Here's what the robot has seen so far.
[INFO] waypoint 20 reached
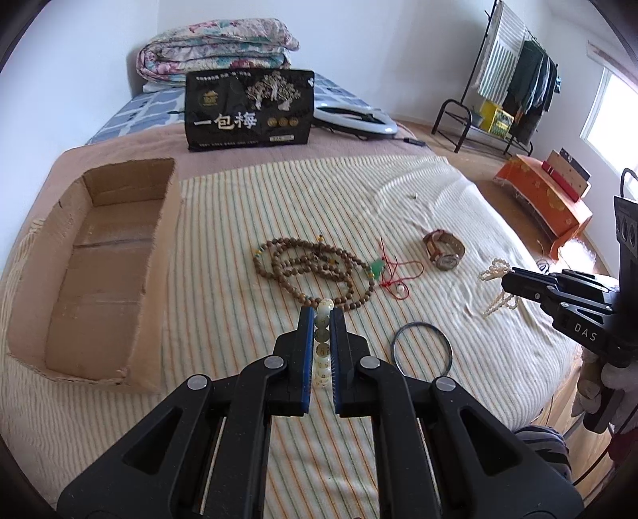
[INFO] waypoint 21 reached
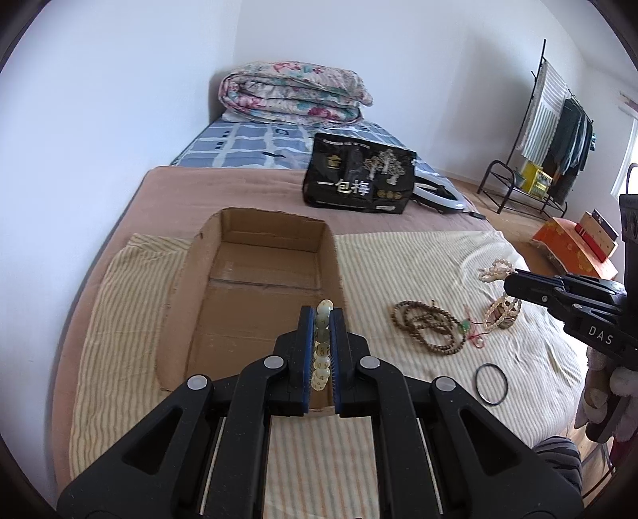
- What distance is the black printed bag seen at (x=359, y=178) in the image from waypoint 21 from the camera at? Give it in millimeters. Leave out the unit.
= 486
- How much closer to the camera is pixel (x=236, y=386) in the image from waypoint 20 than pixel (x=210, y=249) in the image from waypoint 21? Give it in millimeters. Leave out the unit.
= 254
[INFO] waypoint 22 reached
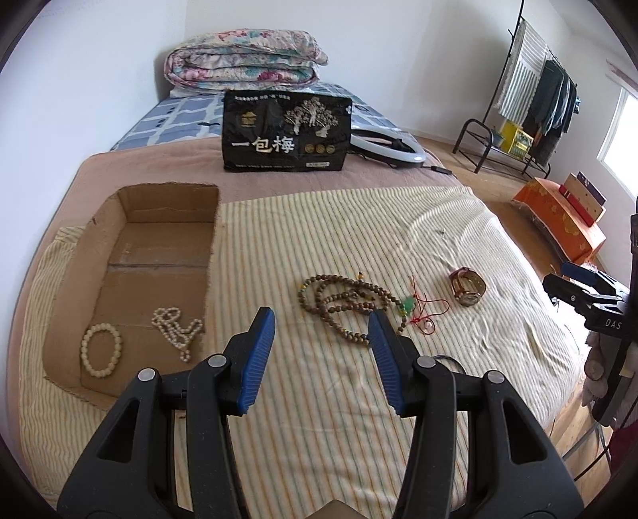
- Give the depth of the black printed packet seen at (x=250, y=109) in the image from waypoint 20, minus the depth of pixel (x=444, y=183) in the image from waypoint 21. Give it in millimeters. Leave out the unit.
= -362
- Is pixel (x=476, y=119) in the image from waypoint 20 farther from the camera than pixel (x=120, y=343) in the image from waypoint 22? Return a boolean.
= true
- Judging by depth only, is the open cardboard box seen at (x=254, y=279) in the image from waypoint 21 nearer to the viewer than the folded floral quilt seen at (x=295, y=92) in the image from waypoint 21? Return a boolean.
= true
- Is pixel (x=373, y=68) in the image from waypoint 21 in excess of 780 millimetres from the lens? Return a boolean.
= true
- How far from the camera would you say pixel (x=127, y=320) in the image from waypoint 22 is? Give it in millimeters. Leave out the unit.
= 197
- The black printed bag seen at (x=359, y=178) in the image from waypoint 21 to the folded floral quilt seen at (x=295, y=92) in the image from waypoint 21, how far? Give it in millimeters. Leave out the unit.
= 794
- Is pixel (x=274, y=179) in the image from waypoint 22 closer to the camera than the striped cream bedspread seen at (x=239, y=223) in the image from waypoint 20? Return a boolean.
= false
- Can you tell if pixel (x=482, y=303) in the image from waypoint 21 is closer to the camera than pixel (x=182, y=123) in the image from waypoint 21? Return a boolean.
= true
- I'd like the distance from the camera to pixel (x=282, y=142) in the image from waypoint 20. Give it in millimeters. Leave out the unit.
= 427
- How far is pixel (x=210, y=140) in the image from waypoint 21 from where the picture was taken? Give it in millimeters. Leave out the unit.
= 795
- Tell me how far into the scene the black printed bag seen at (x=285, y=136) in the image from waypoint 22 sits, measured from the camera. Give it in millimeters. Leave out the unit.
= 402
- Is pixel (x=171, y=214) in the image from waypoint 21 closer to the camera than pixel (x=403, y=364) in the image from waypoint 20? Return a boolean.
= false
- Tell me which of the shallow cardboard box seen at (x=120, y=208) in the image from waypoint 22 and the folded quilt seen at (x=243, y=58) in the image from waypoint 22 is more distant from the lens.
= folded quilt
